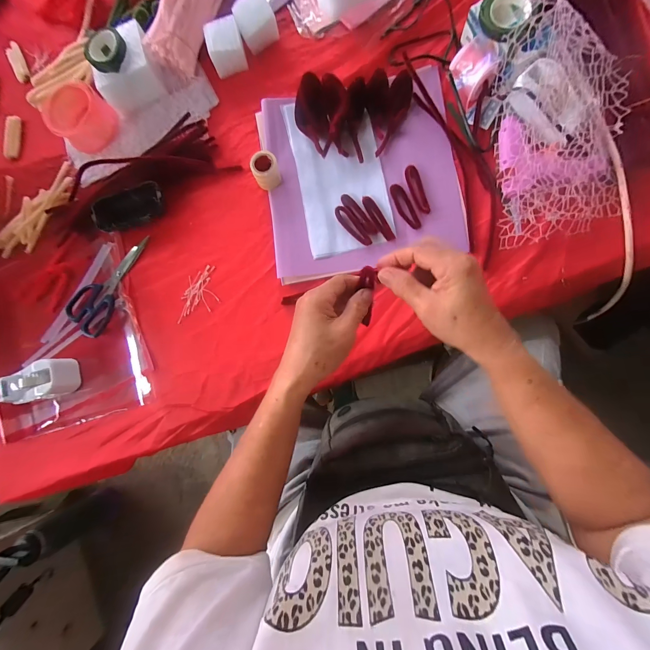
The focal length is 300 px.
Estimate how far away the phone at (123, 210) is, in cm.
45.1
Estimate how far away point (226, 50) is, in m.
0.421
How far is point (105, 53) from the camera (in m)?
0.430
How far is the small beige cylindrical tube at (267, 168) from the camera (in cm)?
42.7
